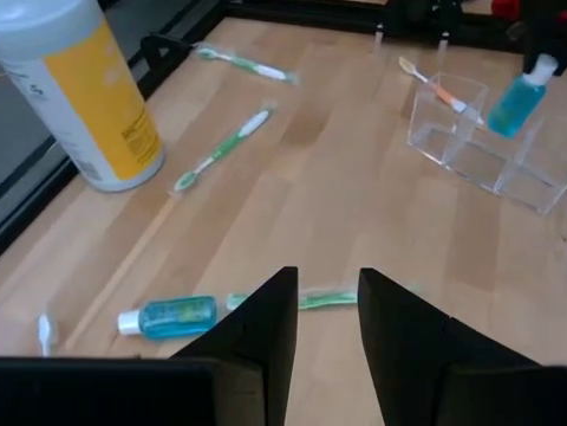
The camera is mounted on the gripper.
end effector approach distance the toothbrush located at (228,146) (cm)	42.0
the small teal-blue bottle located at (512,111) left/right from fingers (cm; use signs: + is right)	22.4
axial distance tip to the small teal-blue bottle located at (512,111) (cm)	32.2
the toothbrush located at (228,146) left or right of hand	left
